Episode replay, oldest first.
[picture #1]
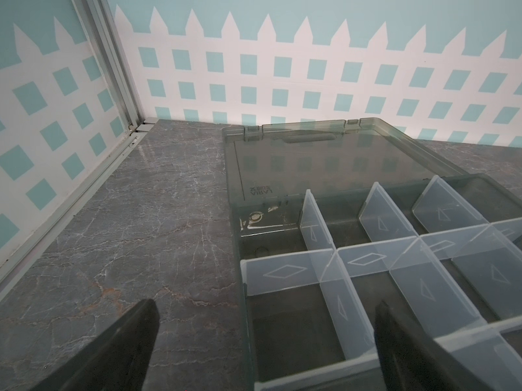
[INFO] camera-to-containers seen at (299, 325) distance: 18 cm.
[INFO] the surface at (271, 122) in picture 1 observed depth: 45 cm.
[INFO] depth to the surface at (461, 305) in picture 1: 15 cm.
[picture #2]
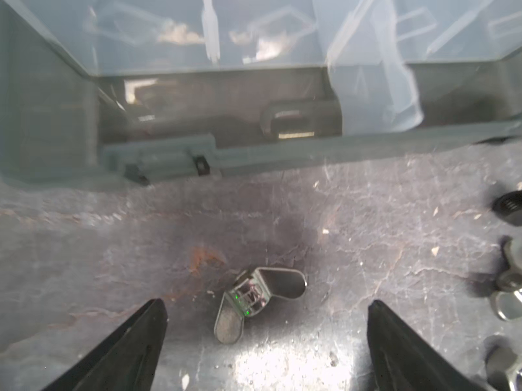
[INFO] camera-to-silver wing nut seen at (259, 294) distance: 13 cm.
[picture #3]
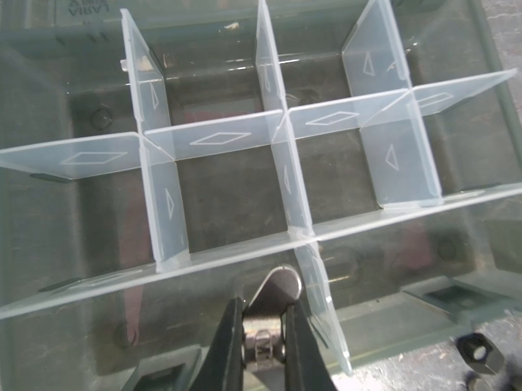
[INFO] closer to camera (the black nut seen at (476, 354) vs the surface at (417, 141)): The surface at (417, 141).
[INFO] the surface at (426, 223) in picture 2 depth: 15 cm.
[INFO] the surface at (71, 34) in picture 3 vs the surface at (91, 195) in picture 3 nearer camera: The surface at (71, 34) in picture 3.
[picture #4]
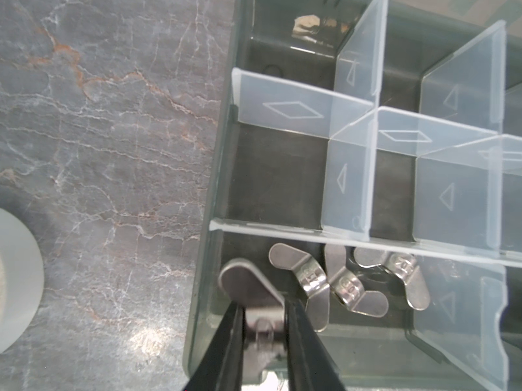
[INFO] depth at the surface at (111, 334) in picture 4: 14 cm.
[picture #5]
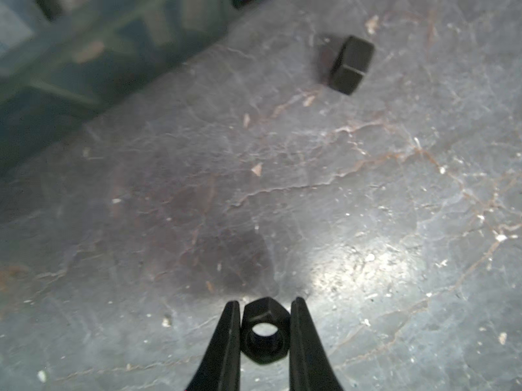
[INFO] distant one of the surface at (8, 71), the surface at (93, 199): The surface at (93, 199).
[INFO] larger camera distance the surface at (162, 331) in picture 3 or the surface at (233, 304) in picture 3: The surface at (162, 331) in picture 3.
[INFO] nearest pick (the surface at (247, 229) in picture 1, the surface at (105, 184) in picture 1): The surface at (247, 229) in picture 1.
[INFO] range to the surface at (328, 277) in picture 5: 12 cm.
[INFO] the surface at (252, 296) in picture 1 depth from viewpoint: 20 cm.
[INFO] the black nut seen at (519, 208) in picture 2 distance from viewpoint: 14 cm.
